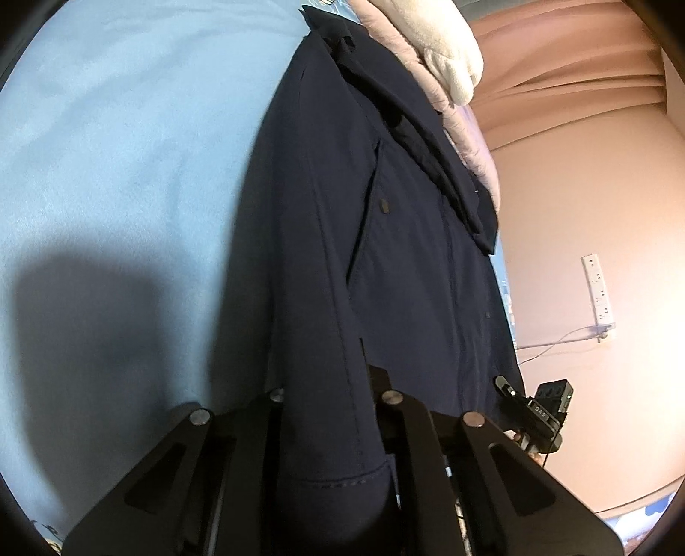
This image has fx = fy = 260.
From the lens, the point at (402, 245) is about 222 mm away.
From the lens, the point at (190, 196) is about 100 mm away.
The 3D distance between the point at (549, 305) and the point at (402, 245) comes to 1182 mm.
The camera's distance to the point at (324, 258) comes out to 99 mm.
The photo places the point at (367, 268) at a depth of 178 mm.
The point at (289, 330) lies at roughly 83 mm from the camera.
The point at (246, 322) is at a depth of 109 mm.
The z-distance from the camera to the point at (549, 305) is 958 mm.
